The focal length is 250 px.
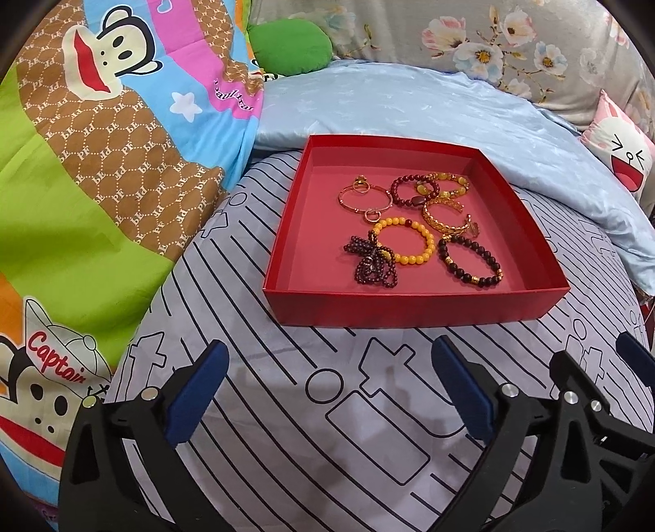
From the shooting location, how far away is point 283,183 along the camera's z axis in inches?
12.14

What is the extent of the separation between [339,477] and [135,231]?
31.8cm

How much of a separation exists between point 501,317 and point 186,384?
8.26 inches

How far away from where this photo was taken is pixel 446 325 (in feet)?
0.572

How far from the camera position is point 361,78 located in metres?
0.598

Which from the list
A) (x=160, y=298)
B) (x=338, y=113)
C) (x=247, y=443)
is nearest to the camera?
(x=247, y=443)

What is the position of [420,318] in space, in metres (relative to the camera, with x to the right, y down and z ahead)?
(0.065, 0.036, 0.164)

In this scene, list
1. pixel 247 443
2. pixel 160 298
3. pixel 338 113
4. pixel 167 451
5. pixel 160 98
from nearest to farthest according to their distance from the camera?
pixel 167 451, pixel 247 443, pixel 160 298, pixel 160 98, pixel 338 113

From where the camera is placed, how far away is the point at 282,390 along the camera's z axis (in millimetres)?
156

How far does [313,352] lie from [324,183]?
0.206m

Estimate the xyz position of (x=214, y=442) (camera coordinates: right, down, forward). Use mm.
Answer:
(-78, 122, 130)

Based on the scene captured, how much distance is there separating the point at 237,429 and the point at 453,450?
5.82 inches

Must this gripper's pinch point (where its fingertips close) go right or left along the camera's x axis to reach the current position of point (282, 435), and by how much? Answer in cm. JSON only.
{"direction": "left", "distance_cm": 2.9}

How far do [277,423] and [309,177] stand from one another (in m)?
0.267

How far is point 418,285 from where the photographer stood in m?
0.204

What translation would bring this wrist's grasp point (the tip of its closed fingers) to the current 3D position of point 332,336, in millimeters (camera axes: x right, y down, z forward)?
(4, 17, 50)

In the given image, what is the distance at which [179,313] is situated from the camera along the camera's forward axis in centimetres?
19.3

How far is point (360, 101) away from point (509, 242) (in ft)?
1.278

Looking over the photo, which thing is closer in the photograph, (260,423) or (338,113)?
(260,423)

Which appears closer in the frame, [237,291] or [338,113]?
[237,291]

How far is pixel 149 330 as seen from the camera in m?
0.181

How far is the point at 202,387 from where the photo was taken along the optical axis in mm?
76

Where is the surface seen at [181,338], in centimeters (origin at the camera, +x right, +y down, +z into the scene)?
(-12.1, 6.0, 17.9)

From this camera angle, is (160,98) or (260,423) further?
(160,98)

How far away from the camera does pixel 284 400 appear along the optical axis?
5.99 inches

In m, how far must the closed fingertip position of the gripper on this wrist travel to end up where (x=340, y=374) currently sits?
0.052

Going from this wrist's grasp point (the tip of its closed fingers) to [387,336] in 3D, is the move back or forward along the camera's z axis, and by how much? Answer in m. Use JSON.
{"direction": "forward", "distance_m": 0.048}
